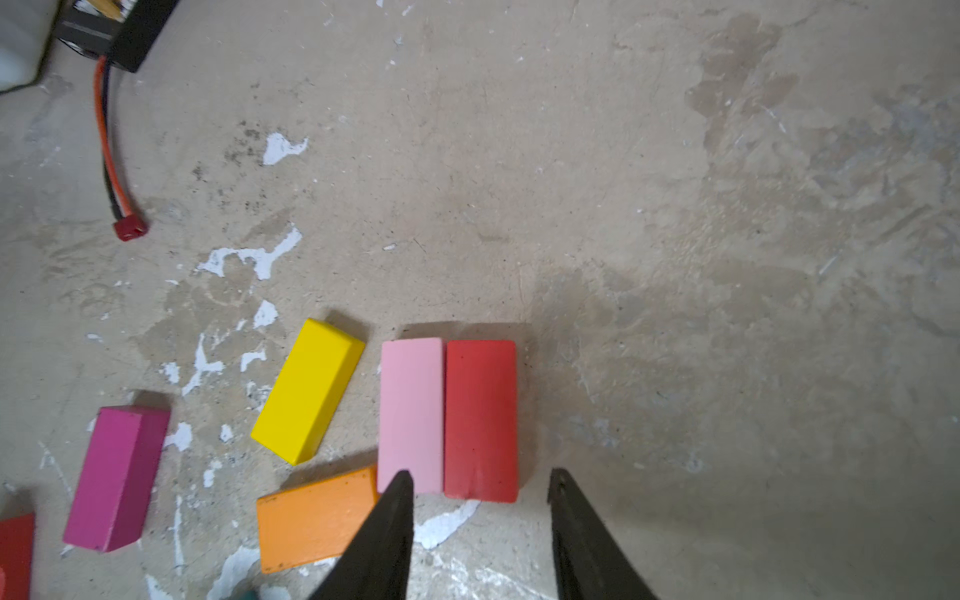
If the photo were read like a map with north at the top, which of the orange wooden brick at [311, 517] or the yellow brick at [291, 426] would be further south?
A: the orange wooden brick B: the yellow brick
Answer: A
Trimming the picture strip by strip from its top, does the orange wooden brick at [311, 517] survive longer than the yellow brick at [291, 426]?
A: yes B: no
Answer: A
